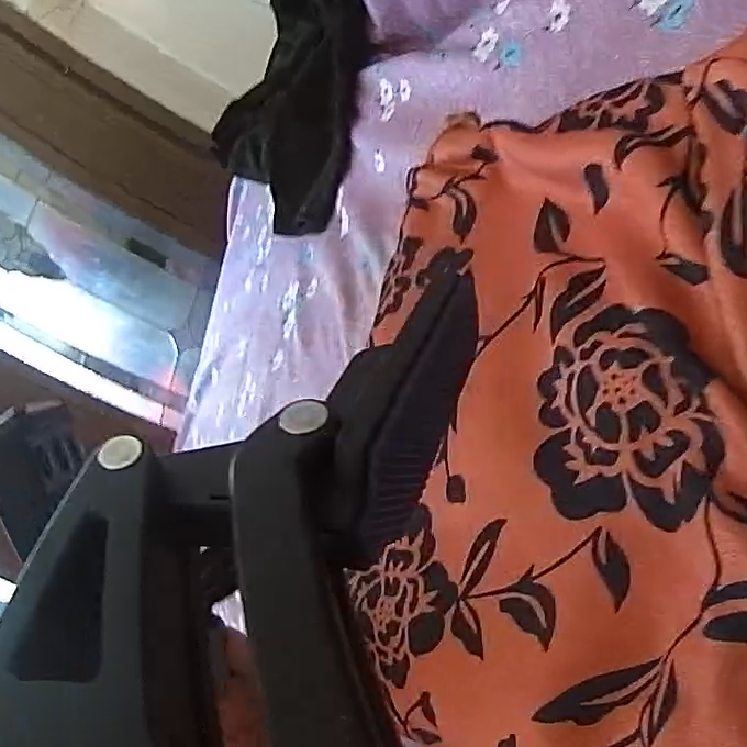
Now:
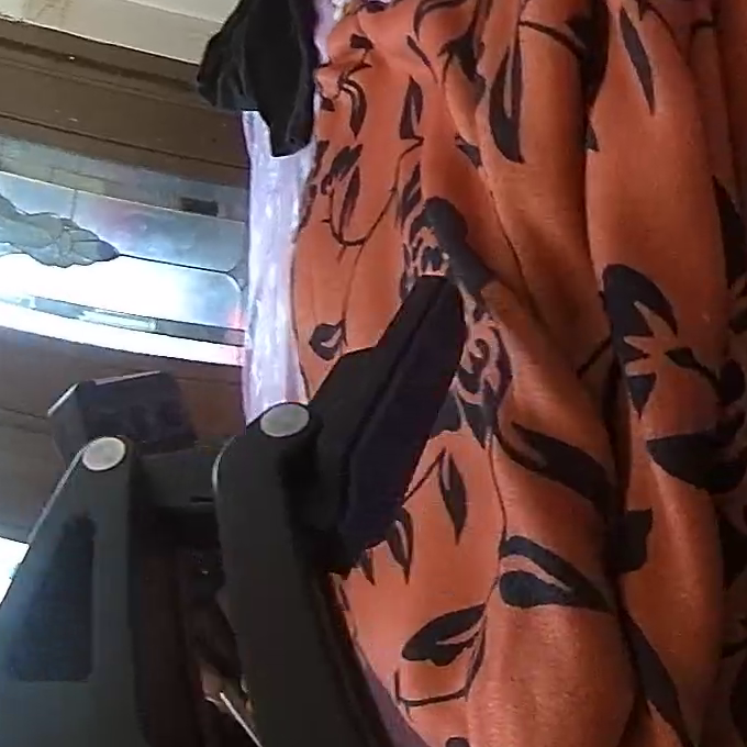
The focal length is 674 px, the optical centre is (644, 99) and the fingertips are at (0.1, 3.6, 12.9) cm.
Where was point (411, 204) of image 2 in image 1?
[574, 311]
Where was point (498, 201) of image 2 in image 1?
[727, 314]
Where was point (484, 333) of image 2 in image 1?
[682, 424]
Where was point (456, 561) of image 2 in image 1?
[615, 626]
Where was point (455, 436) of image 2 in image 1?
[615, 516]
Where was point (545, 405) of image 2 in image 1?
out of view
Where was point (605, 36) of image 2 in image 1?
out of view
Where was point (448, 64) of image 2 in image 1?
[671, 195]
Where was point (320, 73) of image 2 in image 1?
[399, 171]
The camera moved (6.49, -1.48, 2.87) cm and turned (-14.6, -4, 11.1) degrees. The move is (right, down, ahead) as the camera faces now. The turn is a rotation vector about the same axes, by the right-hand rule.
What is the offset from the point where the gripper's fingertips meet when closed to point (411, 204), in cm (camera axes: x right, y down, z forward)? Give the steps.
Same point in image 1: (574, 311)
Lens distortion: small
Corrected for the turn = (574, 311) rotated by (14.6, 4, -11.1) degrees = (647, 138)
Shift in x = 647 - 411 = 236 px
Pixels from centre = 647 - 644 = 3 px
Depth = (focal length * move right - pixels from centre * move ahead) / shift = (674 * 6.49 - 3 * 2.87) / 236 = (4374.26 - 8.61) / 236 = 4365.65 / 236 = 18.5 cm
Right of the camera: about -6.7 cm
Down from the camera: about 3.0 cm
From the fingertips = (right, down, depth) - fingertips = (-6.7, 3.0, 18.5) - (0.1, 3.6, 12.9) = (-6.8, -0.6, 5.6) cm
Between the fingers? no
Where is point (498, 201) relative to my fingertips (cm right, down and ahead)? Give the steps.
Same point in image 1: (727, 314)
Lens distortion: small
Corrected for the turn = (727, 314) rotated by (14.6, 4, -11.1) degrees = (793, 114)
Shift in x = 793 - 498 = 295 px
Pixels from centre = 793 - 644 = 149 px
Depth = (focal length * move right - pixels from centre * move ahead) / shift = (674 * 6.49 - 149 * 2.87) / 295 = (4374.26 - 427.63) / 295 = 3946.63 / 295 = 13.4 cm
Right of the camera = (x - centre x) * depth / focal length = (498 - 644) * 13.4 / 674 = -2.9 cm
Down from the camera = (y - centre y) * depth / focal length = (201 - 99) * 13.4 / 674 = 2.0 cm
From the fingertips = (right, down, depth) - fingertips = (-2.9, 2.0, 13.4) - (0.1, 3.6, 12.9) = (-3.0, -1.6, 0.5) cm
Between the fingers? maybe
